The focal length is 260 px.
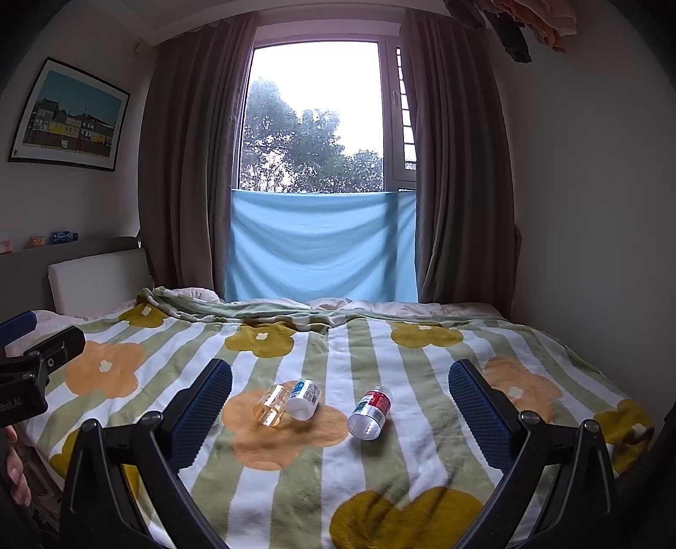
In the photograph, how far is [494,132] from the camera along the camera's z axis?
1039mm

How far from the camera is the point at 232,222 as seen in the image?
1.335 metres

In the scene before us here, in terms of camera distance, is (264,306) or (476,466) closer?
(476,466)

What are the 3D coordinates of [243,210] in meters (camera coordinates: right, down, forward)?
(-0.524, -0.433, 1.327)

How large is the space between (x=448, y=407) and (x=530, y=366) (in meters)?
0.316

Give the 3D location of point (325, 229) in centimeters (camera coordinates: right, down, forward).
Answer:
(-7.1, -32.0, 136.9)

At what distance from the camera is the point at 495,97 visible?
961 mm

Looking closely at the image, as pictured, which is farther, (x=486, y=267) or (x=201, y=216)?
(x=486, y=267)

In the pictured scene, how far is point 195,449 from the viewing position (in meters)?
0.072

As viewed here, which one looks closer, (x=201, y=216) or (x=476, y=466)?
(x=476, y=466)

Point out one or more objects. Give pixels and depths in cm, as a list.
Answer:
- blue-labelled cup [304,399]: 48.1 cm
- amber cup [273,406]: 48.1 cm
- red-labelled cup [371,413]: 42.6 cm

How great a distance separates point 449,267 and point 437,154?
1.908 ft

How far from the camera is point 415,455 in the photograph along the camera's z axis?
0.376 m

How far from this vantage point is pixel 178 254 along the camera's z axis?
1.176m

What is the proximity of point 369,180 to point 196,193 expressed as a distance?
0.934 metres

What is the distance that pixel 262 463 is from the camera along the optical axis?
0.363m

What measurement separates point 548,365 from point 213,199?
1.545 m

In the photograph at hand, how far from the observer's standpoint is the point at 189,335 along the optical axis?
0.793 meters
